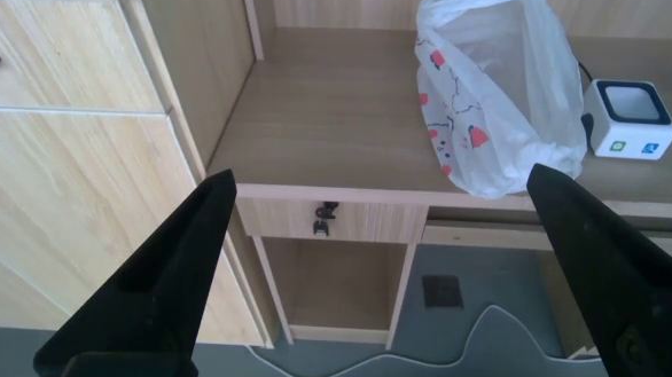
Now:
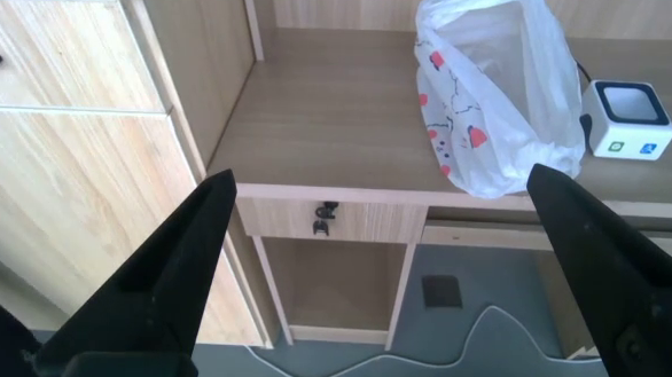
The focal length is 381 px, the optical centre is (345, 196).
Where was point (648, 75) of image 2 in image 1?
[649, 73]
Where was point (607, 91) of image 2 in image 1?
[608, 90]
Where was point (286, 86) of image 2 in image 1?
[286, 86]
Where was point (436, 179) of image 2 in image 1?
[437, 179]
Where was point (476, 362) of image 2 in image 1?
[477, 362]
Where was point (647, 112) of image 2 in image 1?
[649, 112]
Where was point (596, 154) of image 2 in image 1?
[598, 153]
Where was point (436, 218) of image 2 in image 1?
[437, 218]
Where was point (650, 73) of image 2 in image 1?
[652, 72]
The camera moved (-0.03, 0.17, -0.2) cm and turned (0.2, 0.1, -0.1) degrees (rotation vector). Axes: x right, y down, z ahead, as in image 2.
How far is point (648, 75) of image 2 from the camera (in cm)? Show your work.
In image 1: (649, 73)
Lens distortion: small
Without the rotation = (649, 73) rotated by (-0.2, -0.1, 0.1) degrees = (648, 75)
Parallax in x = 648 - 648 = 0 px, too small to triangulate
Depth ≈ 71.9 cm
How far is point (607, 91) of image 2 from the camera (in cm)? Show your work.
In image 1: (608, 90)
Lens distortion: small
Without the rotation = (608, 90) rotated by (-0.2, -0.1, 0.1) degrees = (607, 92)
Parallax in y = 92 - 91 = 1 px, too small to triangulate
Depth ≈ 56.7 cm
